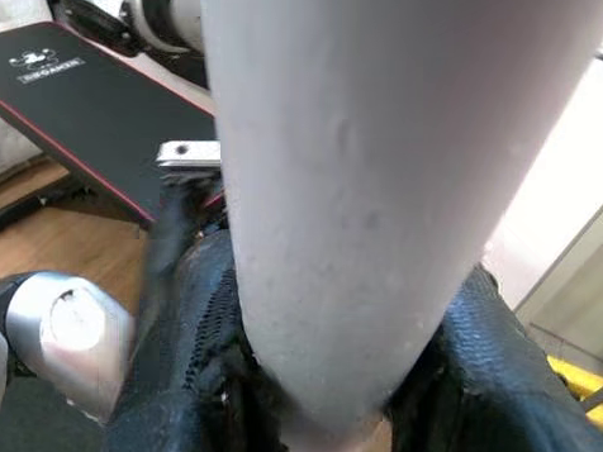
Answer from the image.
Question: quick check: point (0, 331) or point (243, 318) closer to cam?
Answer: Closer: point (243, 318)

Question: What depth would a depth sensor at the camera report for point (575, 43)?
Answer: Approximately 2 inches.

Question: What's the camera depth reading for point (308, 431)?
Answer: Depth: 3 inches.

